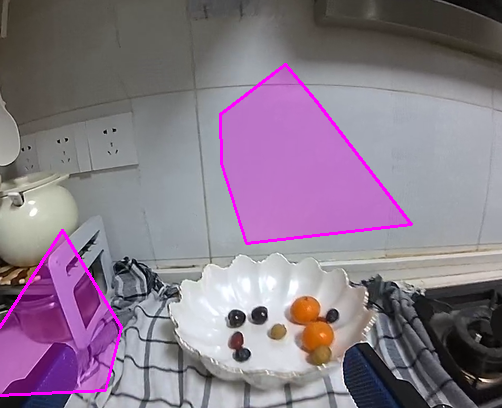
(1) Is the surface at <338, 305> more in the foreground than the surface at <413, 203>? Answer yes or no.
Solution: Yes.
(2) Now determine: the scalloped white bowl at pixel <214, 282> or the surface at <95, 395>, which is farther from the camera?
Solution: The scalloped white bowl at pixel <214, 282> is the farther one.
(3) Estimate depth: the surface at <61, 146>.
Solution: The depth is 50.0 cm.
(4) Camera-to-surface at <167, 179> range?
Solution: Estimated at 53.6 cm.
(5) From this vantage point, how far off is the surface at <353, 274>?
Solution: Roughly 58.7 cm from the viewpoint.
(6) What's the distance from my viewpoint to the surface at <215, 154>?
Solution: 52.9 cm from the camera.
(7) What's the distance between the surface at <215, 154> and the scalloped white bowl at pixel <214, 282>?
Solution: Somewhere around 21.0 cm.
